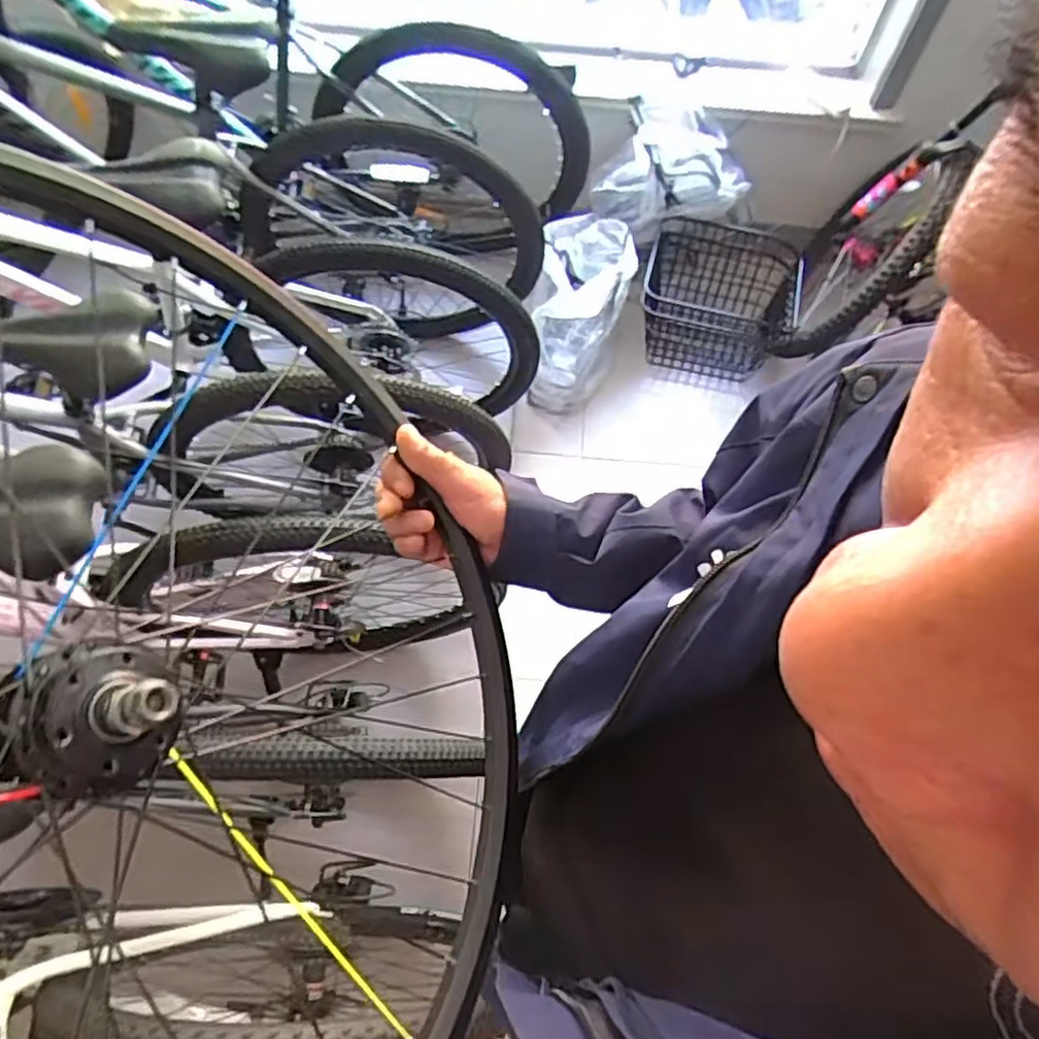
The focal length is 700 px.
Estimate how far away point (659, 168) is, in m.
1.615
